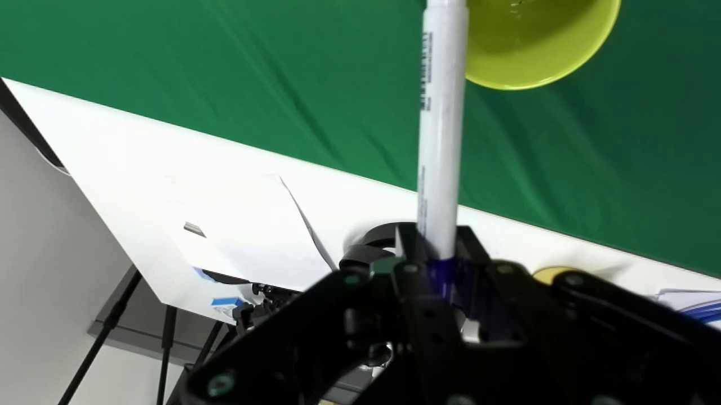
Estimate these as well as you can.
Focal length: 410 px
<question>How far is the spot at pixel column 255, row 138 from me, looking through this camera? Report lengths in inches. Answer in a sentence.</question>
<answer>Relative to the camera, the spot at pixel column 255, row 138 sits at a depth of 18.5 in.</answer>
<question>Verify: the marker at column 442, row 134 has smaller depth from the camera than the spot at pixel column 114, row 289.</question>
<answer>Yes.</answer>
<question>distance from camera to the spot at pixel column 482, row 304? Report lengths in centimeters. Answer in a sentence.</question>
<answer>From where the picture was taken, the spot at pixel column 482, row 304 is about 13.6 cm away.</answer>
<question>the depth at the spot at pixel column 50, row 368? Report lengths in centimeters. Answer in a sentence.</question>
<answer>The distance from the camera to the spot at pixel column 50, row 368 is 149.0 cm.</answer>
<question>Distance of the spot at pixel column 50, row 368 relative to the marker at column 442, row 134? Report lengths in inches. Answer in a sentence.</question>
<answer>A string stretched from the marker at column 442, row 134 to the spot at pixel column 50, row 368 would measure 73.9 in.</answer>
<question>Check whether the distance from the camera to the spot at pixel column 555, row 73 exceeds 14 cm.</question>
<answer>Yes.</answer>
